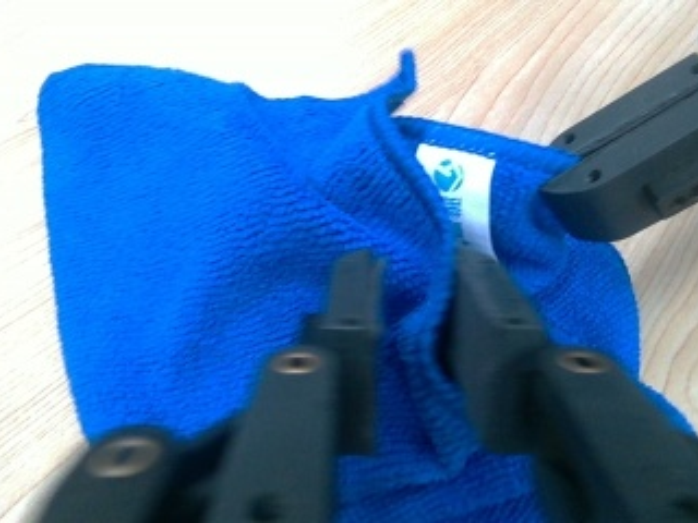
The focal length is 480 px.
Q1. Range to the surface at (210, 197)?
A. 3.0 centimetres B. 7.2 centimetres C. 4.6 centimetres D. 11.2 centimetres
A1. D.

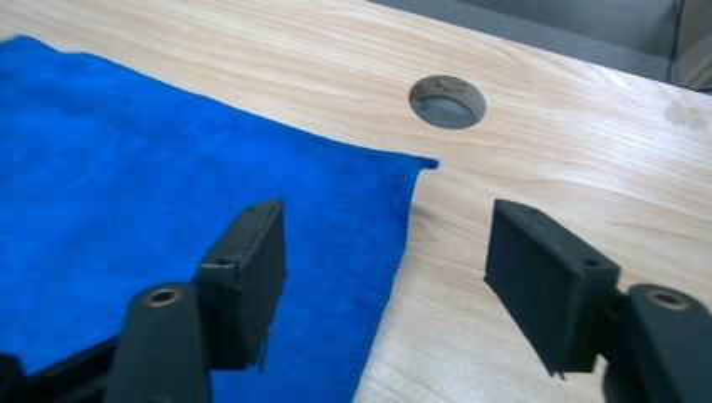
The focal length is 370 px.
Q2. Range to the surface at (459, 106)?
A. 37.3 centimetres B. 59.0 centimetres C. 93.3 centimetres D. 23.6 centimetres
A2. D.

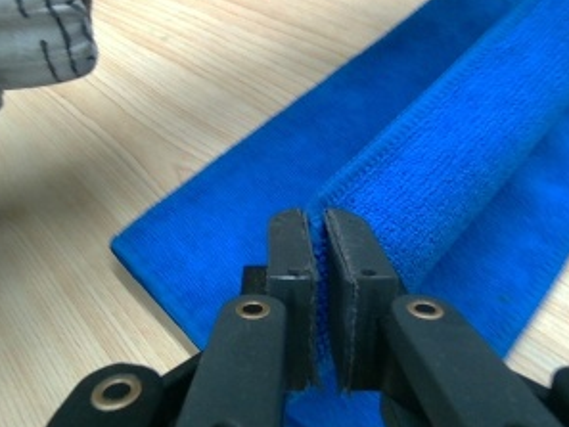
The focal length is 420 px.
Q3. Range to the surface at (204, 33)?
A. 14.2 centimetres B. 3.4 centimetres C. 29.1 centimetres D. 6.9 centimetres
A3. C.

